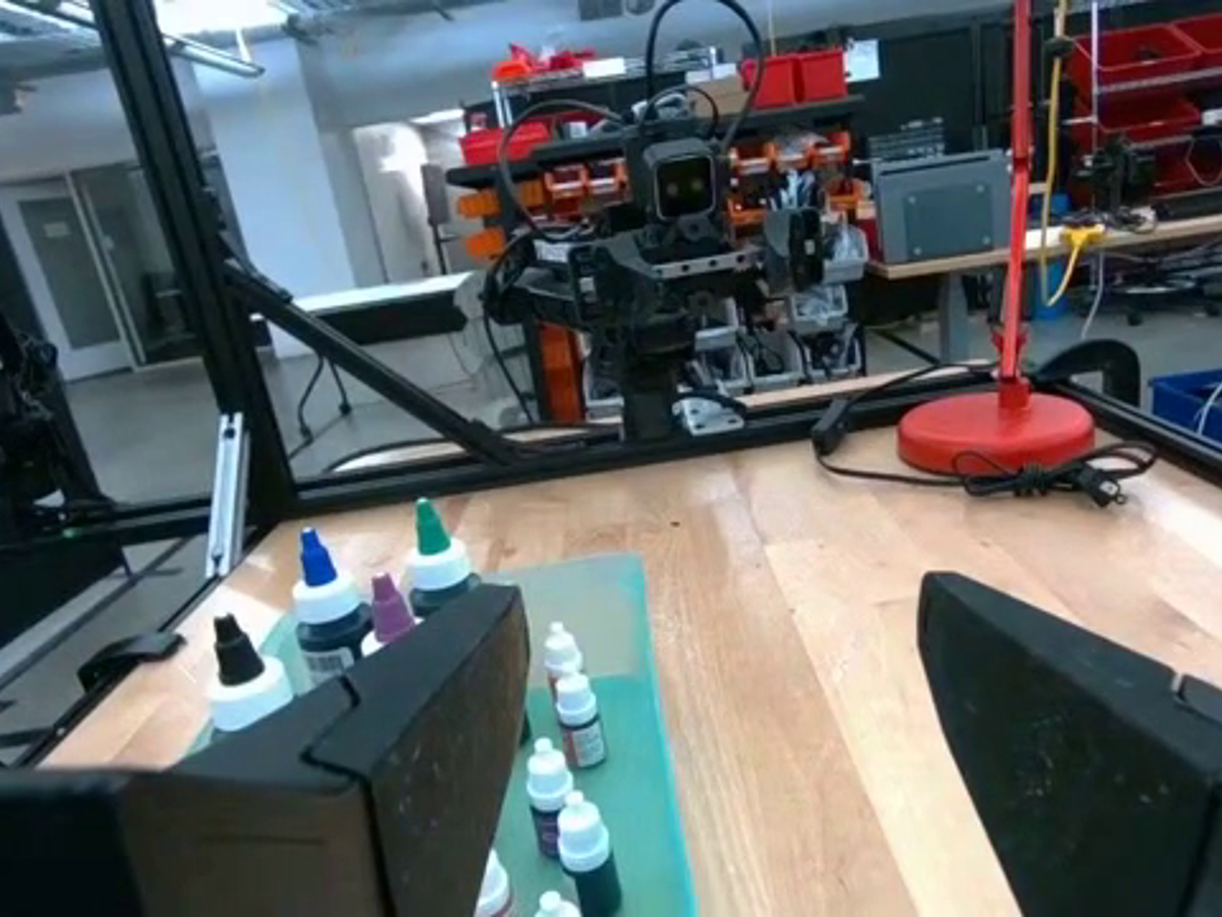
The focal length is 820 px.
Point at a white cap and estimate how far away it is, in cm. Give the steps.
Position in the image: (584, 836)
Edge pixels: (584, 798), (584, 869)
Size in pixels = 869 - 798 = 71 px
Actual size ≈ 2.4 cm
Distance from the camera = focal length × actual size / size in pixels = 820 × 2.4 / 71 = 27.7 cm
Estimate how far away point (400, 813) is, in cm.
6.3
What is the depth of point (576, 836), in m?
0.282
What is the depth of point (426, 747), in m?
0.067
